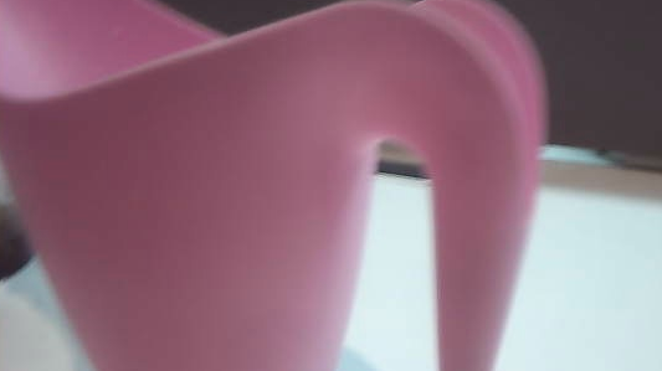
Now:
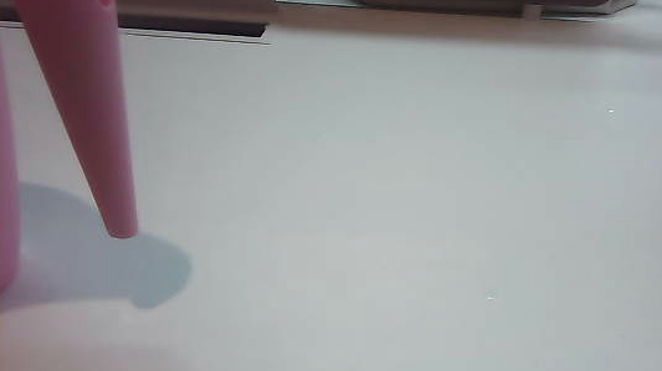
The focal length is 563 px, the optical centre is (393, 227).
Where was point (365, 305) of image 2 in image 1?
out of view
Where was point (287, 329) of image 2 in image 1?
out of view
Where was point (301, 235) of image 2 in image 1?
out of view
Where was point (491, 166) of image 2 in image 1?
out of view
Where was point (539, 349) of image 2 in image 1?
out of view
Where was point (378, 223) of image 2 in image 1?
out of view
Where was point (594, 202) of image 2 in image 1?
out of view
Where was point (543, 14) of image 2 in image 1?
out of view
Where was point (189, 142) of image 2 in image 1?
hidden
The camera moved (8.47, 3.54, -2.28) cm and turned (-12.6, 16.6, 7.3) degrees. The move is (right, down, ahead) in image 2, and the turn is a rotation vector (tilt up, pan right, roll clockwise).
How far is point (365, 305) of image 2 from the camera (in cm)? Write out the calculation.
In image 1: out of view, so can't triangulate
Depth ~ 30.1 cm
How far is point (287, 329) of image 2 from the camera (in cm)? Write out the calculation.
In image 1: out of view, so can't triangulate
Depth ~ 28.5 cm
